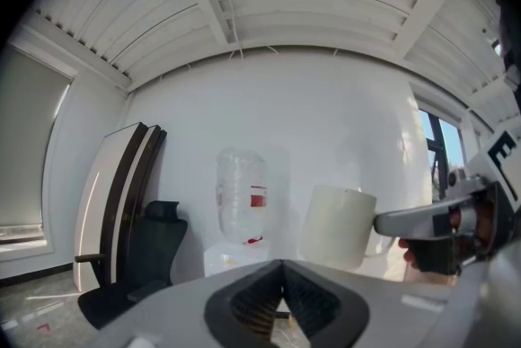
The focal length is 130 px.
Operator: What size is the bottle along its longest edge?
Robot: 43.4 cm
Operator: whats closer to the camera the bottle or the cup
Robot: the cup
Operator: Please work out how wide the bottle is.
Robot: 24.1 cm
